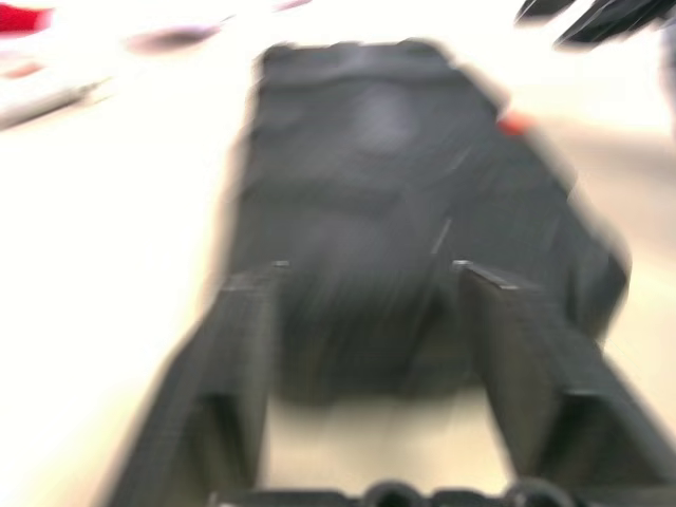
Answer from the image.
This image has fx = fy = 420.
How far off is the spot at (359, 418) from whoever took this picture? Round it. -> 12 cm
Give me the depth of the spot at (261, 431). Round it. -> 8 cm
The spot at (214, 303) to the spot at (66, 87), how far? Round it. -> 34 cm
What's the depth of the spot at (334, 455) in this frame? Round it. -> 12 cm
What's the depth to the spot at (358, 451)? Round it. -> 12 cm
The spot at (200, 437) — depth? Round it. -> 7 cm
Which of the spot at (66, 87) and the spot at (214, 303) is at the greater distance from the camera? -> the spot at (66, 87)
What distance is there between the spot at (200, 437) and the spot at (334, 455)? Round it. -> 6 cm
